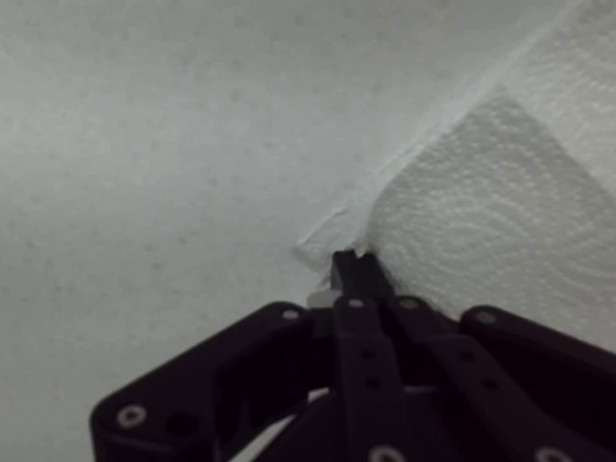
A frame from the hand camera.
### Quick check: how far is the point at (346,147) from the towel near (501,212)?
roughly 5.4 cm

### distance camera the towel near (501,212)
Roughly 15.4 cm.

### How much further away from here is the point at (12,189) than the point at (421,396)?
The point at (12,189) is 10.1 cm farther back.

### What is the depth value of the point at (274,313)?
Around 11.9 cm.

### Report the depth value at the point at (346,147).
The camera is 16.3 cm from the point at (346,147).

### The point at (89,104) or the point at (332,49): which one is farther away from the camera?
Probably the point at (89,104).

